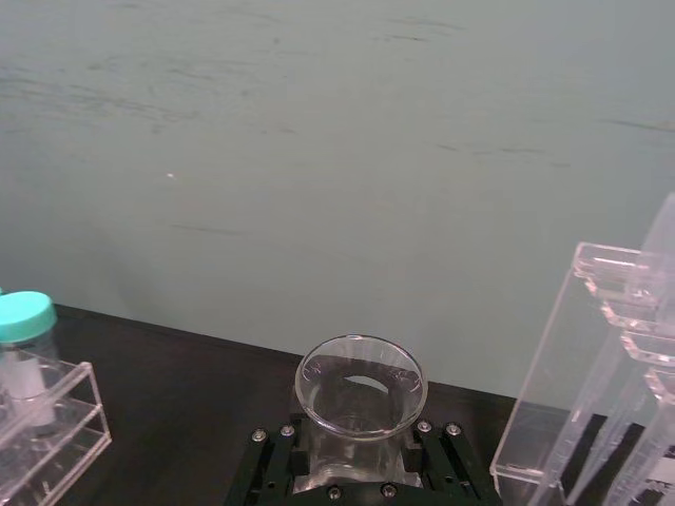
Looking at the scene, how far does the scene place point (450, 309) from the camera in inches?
25.66

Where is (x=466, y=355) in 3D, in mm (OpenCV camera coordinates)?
(218, 170, 691)

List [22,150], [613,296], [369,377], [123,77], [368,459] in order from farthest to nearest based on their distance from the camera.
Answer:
[22,150] → [123,77] → [613,296] → [369,377] → [368,459]

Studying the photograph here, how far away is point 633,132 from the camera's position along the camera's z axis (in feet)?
1.596

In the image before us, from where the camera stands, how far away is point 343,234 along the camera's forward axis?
631mm

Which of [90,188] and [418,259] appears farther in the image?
[90,188]

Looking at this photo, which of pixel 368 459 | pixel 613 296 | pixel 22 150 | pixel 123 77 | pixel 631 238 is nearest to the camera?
pixel 368 459

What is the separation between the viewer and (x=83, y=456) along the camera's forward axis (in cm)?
28.6

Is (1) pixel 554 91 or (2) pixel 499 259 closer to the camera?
(1) pixel 554 91

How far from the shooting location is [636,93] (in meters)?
0.471

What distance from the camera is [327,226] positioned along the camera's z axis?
630 millimetres

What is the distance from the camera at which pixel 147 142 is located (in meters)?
0.631

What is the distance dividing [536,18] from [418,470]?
19.90 inches

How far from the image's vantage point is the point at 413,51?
490 mm

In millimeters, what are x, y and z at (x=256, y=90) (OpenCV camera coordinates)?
(-106, -221, 557)

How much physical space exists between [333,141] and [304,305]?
0.288 m

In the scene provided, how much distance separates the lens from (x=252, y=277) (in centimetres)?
71.0

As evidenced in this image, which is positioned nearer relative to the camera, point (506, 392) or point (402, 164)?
point (402, 164)

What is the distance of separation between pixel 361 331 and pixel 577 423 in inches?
19.83

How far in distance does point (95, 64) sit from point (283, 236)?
0.365m

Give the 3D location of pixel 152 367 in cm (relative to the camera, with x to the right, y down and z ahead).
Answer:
(-16.2, 10.1, 36.6)

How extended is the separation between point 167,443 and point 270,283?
413 millimetres

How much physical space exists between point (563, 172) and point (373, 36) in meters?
0.287
